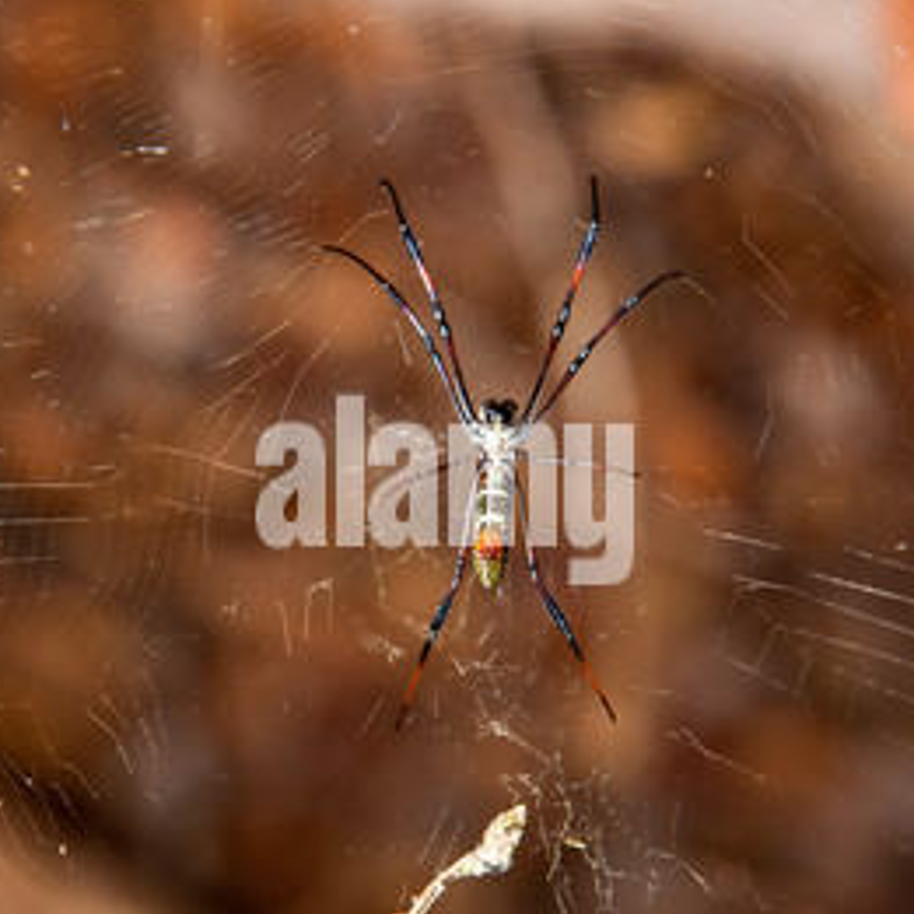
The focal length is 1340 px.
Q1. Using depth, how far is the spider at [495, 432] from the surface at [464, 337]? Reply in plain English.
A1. Straight line: 1.6 cm.

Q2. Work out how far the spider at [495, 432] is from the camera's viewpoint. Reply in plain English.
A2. That's 22.2 cm.

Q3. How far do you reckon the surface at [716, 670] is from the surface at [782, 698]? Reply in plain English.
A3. Roughly 1.2 cm in a straight line.

